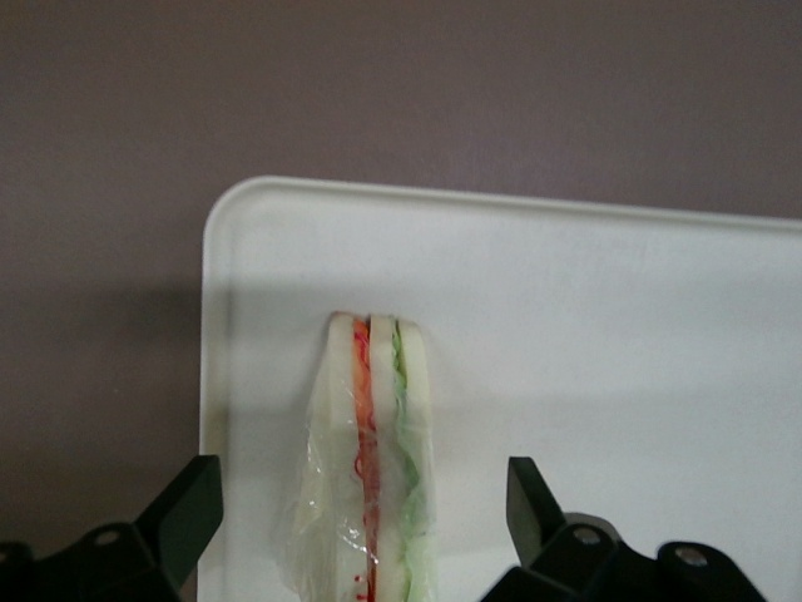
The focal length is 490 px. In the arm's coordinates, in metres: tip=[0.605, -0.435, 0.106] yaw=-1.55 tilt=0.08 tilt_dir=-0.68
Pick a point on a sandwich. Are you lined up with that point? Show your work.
Sandwich: pixel (375, 458)
Where the gripper would land: (370, 409)
Error right in the picture ≈ 0.003 m
Error up in the picture ≈ -0.017 m
Picture right, in the arm's axes = (cos(yaw), sin(yaw)) = (cos(-1.55), sin(-1.55)) = (0.021, -1.000)
Picture up, in the arm's axes = (-sin(yaw), cos(yaw)) = (1.000, 0.021)
Move = error right × picture right + error up × picture up = 0.003 × (0.021, -1.000) + (-0.017) × (1.000, 0.021) = (-0.017, -0.003) m
Target = tip + move = (0.605, -0.435) + (-0.017, -0.003) = (0.588, -0.438) m
Length of the move = √((-0.017)² + (-0.003)²) = 0.017 m
Lined up (within 0.02 m)? 0.017 < 0.02, so yes
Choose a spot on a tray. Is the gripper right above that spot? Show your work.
Tray: pixel (600, 326)
Where the gripper would land: (370, 409)
Error right in the picture ≈ 0.128 m
Error up in the picture ≈ 0.030 m
Picture right, in the arm's axes = (cos(yaw), sin(yaw)) = (cos(-1.55), sin(-1.55)) = (0.021, -1.000)
Picture up, in the arm's axes = (-sin(yaw), cos(yaw)) = (1.000, 0.021)
Move = error right × picture right + error up × picture up = 0.128 × (0.021, -1.000) + 0.030 × (1.000, 0.021) = (0.033, -0.127) m
Target = tip + move = (0.605, -0.435) + (0.033, -0.127) = (0.638, -0.562) m
Length of the move = √(0.033² + (-0.127)²) = 0.131 m
Lined up (within 0.02 m)? 0.131 ≥ 0.02, so no
